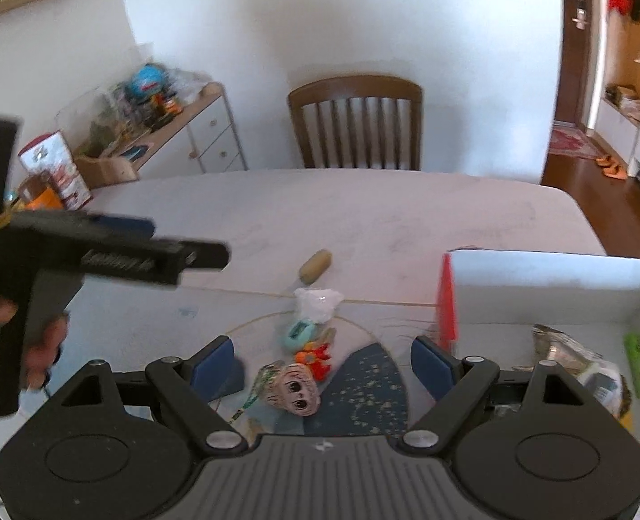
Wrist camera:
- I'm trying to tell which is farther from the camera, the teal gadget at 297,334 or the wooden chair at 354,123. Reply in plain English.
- Of the pair the teal gadget at 297,334 and the wooden chair at 354,123, the one farther out is the wooden chair.
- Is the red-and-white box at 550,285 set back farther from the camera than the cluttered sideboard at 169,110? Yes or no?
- No
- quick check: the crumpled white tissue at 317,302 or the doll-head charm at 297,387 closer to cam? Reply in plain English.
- When the crumpled white tissue at 317,302 and the doll-head charm at 297,387 are compared by distance to the camera, the closer is the doll-head charm.
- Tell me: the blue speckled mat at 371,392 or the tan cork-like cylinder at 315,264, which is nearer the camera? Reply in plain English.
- In the comparison between the blue speckled mat at 371,392 and the tan cork-like cylinder at 315,264, the closer to the camera is the blue speckled mat.
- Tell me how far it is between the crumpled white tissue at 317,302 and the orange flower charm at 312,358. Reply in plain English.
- The straight-line distance between the crumpled white tissue at 317,302 and the orange flower charm at 312,358 is 2.6 inches.
